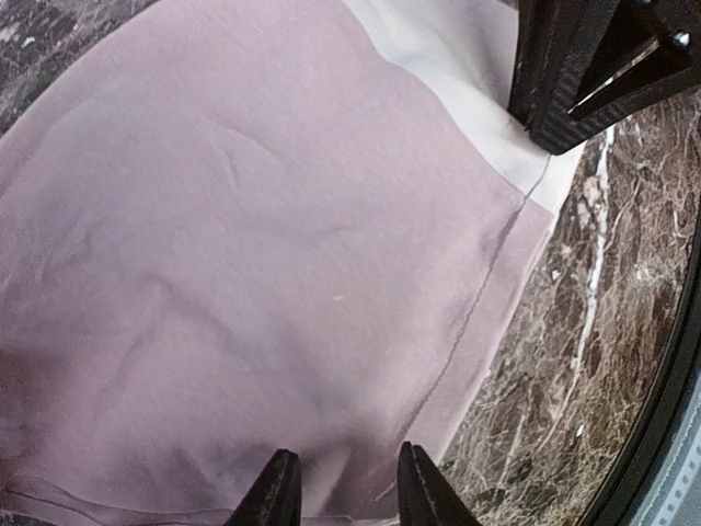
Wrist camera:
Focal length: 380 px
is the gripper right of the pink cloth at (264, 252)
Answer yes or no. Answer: yes
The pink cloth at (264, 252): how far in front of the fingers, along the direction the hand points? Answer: about 0.035 meters
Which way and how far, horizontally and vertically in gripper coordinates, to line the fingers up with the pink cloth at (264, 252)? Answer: left by 0.024 meters, then up by 0.047 meters
